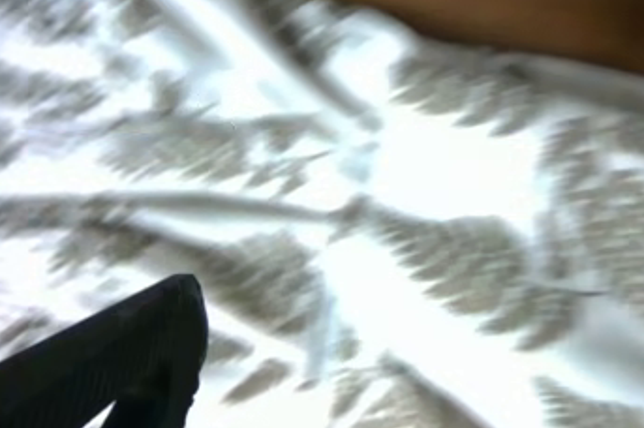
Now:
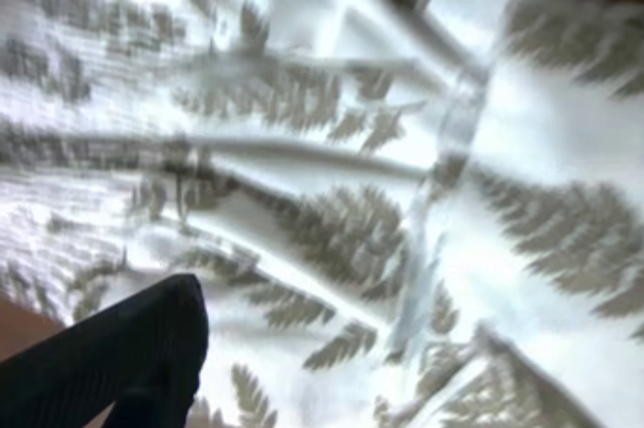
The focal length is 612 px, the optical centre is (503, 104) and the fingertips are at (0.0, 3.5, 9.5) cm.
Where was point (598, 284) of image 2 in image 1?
[484, 305]
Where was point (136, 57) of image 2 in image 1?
[57, 124]
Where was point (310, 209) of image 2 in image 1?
[225, 254]
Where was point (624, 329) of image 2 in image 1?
[508, 343]
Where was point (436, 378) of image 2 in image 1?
[345, 401]
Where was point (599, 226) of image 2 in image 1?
[484, 253]
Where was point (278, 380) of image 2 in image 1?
[203, 414]
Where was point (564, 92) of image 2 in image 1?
[447, 135]
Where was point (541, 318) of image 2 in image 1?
[437, 338]
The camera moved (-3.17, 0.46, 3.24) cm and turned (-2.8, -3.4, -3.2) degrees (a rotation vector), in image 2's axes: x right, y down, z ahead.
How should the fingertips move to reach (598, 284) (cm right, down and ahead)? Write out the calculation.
Same point in image 1: (484, 305)
Lens distortion: small
With the camera's turn undone = (484, 305) rotated by (2.8, 3.4, 3.2) degrees = (510, 272)
Shift in x = 510 - 598 = -88 px
Pixels from centre = 510 - 503 = 7 px
Depth = (focal length × move right - pixels from centre × move ahead) / shift = (612 × (-3.17) - 7 × 3.24) / (-88) = (-1940.04 - 22.68) / (-88) = -1962.72 / (-88) = 22.3 cm
Right of the camera = (x - centre x) × depth / focal length = (598 - 503) × 22.3 / 612 = 3.5 cm
Down from the camera = (y - centre y) × depth / focal length = (284 - 104) × 22.3 / 612 = 6.6 cm
Offset = (right, down, depth) - fingertips = (3.5, 6.6, 22.3) - (0.0, 3.5, 9.5) = (3.5, 3.1, 12.8) cm
Between the fingers? no
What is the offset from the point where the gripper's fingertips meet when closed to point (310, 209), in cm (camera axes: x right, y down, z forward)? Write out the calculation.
Same point in image 1: (225, 254)
Lens distortion: small
With the camera's turn undone = (225, 254) rotated by (2.8, 3.4, 3.2) degrees = (263, 205)
Shift in x = 263 - 310 = -47 px
Pixels from centre = 263 - 503 = -240 px
Depth = (focal length × move right - pixels from centre × move ahead) / shift = (612 × (-3.17) - (-240) × 3.24) / (-47) = (-1940.04 - (-777.6)) / (-47) = -1162.44 / (-47) = 24.7 cm
Right of the camera = (x - centre x) × depth / focal length = (310 - 503) × 24.7 / 612 = -7.8 cm
Down from the camera = (y - centre y) × depth / focal length = (209 - 104) × 24.7 / 612 = 4.2 cm
Offset = (right, down, depth) - fingertips = (-7.8, 4.2, 24.7) - (0.0, 3.5, 9.5) = (-7.8, 0.7, 15.2) cm
Between the fingers? no
